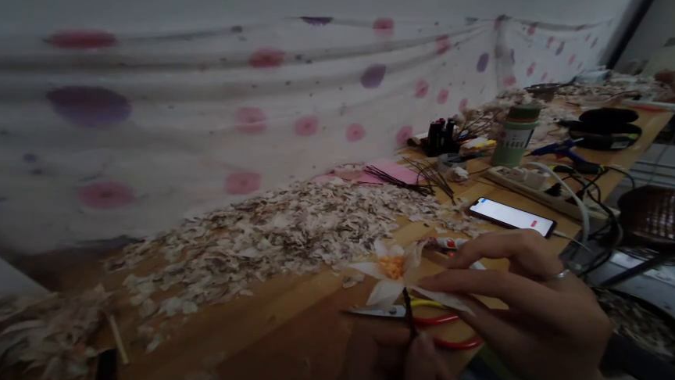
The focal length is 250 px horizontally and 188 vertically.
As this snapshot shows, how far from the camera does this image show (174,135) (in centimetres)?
50.4

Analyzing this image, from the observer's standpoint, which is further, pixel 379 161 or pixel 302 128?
pixel 379 161

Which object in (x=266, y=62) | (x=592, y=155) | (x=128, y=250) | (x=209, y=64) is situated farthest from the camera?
(x=592, y=155)

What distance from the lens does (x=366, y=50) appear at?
0.621 m

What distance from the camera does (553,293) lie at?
0.118 meters

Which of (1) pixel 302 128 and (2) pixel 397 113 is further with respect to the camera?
(2) pixel 397 113

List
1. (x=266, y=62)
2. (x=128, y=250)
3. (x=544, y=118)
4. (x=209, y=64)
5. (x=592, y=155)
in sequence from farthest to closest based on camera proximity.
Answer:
(x=544, y=118)
(x=592, y=155)
(x=128, y=250)
(x=266, y=62)
(x=209, y=64)

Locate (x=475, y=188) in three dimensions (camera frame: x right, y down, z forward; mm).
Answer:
(362, -7, 626)

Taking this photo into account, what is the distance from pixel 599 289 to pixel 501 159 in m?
0.679

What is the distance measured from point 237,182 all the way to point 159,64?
0.342 metres

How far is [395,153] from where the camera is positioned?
0.876m

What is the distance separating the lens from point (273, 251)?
0.484 metres

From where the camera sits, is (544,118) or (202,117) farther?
(544,118)

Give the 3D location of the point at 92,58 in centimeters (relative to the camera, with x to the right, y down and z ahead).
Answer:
(-37.0, -26.4, 38.1)

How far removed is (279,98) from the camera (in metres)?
0.567

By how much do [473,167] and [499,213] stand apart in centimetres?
28.0

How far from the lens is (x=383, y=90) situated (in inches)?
28.69

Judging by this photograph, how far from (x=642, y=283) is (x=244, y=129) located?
1.752 meters

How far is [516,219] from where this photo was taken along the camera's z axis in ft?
1.631

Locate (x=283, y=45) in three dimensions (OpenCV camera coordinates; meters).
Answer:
(-0.111, -0.397, 0.499)

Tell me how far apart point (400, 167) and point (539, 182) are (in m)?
0.352

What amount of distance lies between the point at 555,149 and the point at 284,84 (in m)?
0.794

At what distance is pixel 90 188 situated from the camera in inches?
19.61
